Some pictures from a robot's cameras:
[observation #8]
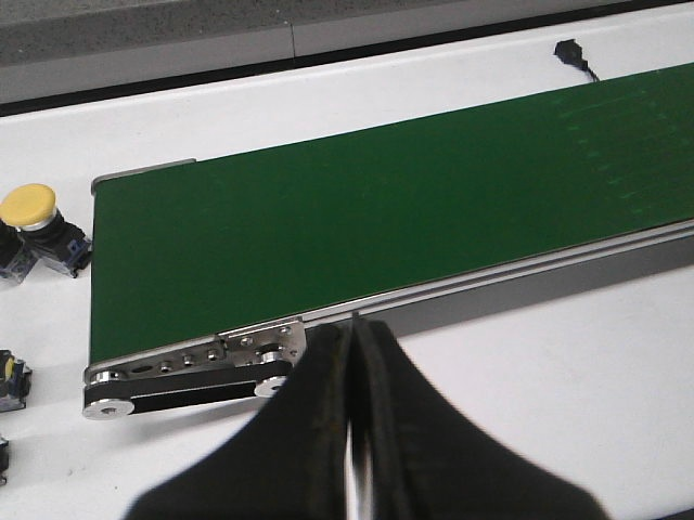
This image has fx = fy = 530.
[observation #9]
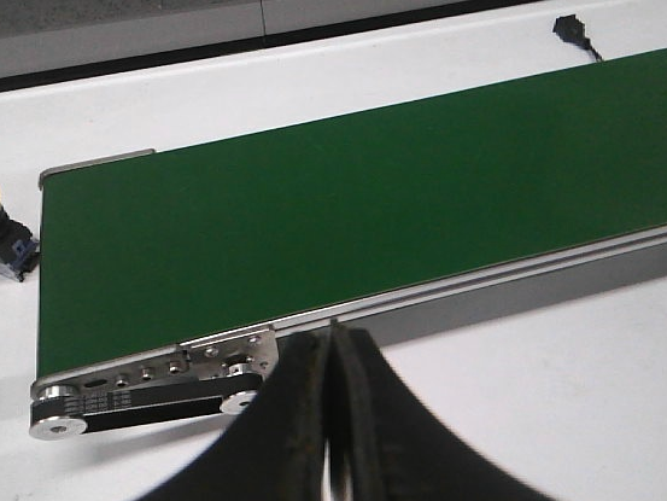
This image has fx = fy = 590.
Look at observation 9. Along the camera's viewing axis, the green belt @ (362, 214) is 372 mm out.
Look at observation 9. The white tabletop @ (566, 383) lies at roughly 378 mm from the camera.
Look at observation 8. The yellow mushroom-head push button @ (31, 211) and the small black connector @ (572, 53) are 526 mm apart.
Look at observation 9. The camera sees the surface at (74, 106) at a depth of 530 mm.
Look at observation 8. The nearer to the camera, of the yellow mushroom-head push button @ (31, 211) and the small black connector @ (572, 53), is the yellow mushroom-head push button.
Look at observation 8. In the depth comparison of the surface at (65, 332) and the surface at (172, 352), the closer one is the surface at (172, 352).
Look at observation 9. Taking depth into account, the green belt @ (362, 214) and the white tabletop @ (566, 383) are 166 mm apart.
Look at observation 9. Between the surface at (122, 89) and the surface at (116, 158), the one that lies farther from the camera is the surface at (122, 89).
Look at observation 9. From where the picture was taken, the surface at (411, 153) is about 400 mm away.
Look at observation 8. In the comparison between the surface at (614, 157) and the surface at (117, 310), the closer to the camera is the surface at (117, 310).
